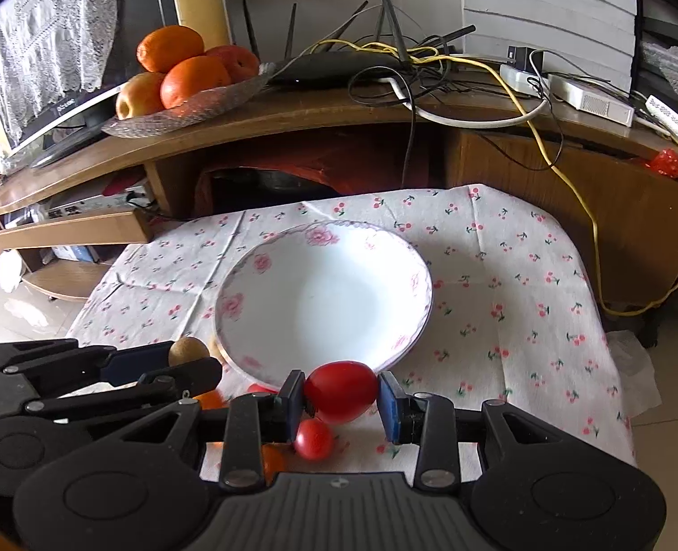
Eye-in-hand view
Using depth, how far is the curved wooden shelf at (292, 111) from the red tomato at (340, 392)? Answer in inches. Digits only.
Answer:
12.1
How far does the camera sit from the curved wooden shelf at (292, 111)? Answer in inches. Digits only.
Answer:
13.0
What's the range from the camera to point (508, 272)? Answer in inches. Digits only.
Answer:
11.8
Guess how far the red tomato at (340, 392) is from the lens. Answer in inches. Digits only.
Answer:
4.9
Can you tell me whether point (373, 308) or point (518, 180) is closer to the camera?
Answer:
point (373, 308)
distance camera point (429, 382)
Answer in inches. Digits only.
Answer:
9.3
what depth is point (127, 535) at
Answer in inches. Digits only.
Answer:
1.3
